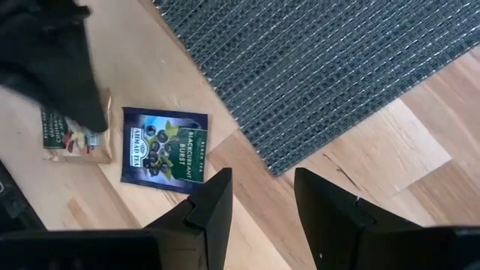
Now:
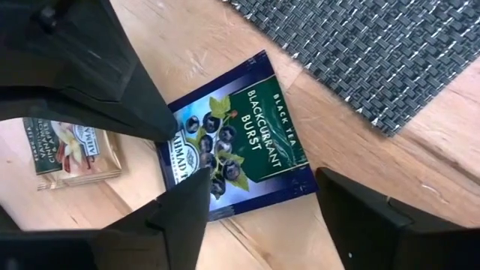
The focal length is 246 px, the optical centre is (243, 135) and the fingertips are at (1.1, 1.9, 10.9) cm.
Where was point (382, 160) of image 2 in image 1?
[270, 189]
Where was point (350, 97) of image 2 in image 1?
[260, 150]
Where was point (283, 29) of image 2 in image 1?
[232, 101]
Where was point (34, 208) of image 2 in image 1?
[34, 172]
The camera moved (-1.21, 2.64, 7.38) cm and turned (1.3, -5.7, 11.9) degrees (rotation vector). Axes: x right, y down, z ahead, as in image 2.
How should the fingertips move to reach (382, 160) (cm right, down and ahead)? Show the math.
Match in image 1: (270, 189)
Lens distortion: small
With the camera's turn undone = (270, 189) rotated by (-1.3, 5.7, -11.9) degrees = (307, 186)
Shift in x = 307 - 382 = -75 px
Pixels from centre = 307 - 243 = 64 px
Depth = (focal length * move right - pixels from centre * move ahead) / shift = (246 * (-1.21) - 64 * 7.38) / (-75) = (-297.66 - 472.32) / (-75) = -769.98 / (-75) = 10.3 cm
Right of the camera = (x - centre x) * depth / focal length = (382 - 243) * 10.3 / 246 = 5.8 cm
Down from the camera = (y - centre y) * depth / focal length = (160 - 135) * 10.3 / 246 = 1.0 cm
From the fingertips = (right, down, depth) - fingertips = (5.8, 1.0, 10.3) - (1.1, 1.9, 10.9) = (4.7, -0.9, -0.6) cm
Between the fingers? maybe
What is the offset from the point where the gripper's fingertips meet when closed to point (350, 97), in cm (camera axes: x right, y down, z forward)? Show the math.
Match in image 1: (260, 150)
Lens distortion: small
With the camera's turn undone = (260, 150) rotated by (-1.3, 5.7, -11.9) degrees = (288, 149)
Shift in x = 288 - 350 = -62 px
Pixels from centre = 288 - 243 = 45 px
Depth = (focal length * move right - pixels from centre * move ahead) / shift = (246 * (-1.21) - 45 * 7.38) / (-62) = (-297.66 - 332.1) / (-62) = -629.76 / (-62) = 10.2 cm
Right of the camera = (x - centre x) * depth / focal length = (350 - 243) * 10.2 / 246 = 4.4 cm
Down from the camera = (y - centre y) * depth / focal length = (97 - 135) * 10.2 / 246 = -1.6 cm
From the fingertips = (right, down, depth) - fingertips = (4.4, -1.6, 10.2) - (1.1, 1.9, 10.9) = (3.3, -3.5, -0.7) cm
Between the fingers? no
